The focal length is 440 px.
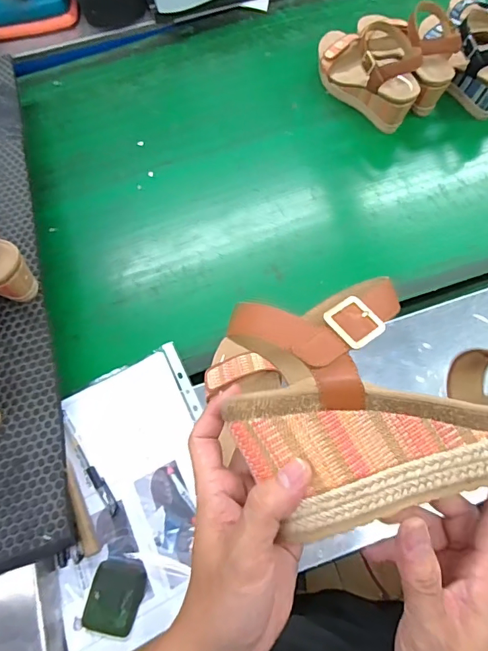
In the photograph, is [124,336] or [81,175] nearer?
[124,336]

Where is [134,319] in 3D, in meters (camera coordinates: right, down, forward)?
(-0.166, -0.010, 0.691)

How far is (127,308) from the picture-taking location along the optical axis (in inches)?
27.55

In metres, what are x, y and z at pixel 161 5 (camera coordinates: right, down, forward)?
(-0.160, -0.633, 0.871)

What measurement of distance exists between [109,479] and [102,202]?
461 mm

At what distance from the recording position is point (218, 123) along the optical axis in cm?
82.3

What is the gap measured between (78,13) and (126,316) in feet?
2.270

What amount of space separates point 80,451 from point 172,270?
295mm

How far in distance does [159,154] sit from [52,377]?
44.9 cm

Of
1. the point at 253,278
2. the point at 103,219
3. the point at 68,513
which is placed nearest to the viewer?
the point at 68,513

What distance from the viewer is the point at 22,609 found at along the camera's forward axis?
0.482 meters

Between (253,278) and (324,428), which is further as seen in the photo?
(253,278)

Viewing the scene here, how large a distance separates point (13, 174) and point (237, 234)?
0.357 meters

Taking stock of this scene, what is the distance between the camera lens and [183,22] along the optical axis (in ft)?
3.036

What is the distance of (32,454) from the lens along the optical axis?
1.753 ft

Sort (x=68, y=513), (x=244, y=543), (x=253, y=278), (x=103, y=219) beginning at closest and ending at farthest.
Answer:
(x=244, y=543), (x=68, y=513), (x=253, y=278), (x=103, y=219)

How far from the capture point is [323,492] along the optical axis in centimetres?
23.6

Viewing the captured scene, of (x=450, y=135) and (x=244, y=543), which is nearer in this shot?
(x=244, y=543)

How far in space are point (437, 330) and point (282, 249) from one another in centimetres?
25.7

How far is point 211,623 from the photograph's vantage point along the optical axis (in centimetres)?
22.6

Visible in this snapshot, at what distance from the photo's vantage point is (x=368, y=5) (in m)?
0.912

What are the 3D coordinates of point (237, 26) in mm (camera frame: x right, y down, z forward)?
(-11, -621, 908)

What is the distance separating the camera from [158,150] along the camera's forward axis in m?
0.808
